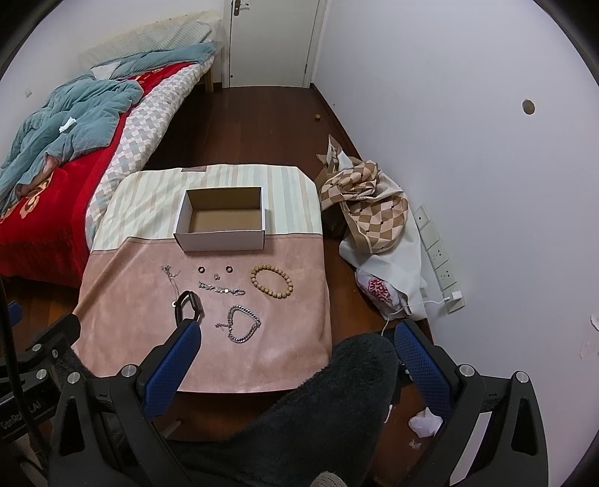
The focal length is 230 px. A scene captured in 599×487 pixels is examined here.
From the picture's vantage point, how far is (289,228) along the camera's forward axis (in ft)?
1.701

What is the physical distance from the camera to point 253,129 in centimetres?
146.6

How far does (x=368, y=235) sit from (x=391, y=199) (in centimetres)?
20.2

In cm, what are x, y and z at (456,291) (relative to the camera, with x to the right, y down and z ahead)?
(56.6, 13.1, 67.3)

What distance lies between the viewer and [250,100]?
172.2cm

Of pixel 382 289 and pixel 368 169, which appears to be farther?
pixel 368 169

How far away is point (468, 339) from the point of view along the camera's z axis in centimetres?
59.9

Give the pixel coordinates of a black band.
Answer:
[188,304]

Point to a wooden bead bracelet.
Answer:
(271, 281)

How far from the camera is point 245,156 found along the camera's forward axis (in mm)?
1301

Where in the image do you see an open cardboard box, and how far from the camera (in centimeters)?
(222,219), 50.3 centimeters

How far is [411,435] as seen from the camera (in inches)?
27.02

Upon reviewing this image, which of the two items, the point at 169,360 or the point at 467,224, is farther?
the point at 467,224

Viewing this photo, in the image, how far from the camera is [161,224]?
18.57 inches

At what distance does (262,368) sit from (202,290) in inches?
7.31

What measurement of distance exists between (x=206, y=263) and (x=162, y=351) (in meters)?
0.396

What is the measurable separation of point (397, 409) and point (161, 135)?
1.504 meters

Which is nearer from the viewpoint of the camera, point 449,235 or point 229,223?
point 229,223

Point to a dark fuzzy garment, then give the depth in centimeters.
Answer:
(318, 412), 28.0 centimeters

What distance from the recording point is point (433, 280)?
0.794 metres

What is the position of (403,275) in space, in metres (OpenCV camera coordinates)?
(0.381, 0.077, 0.774)
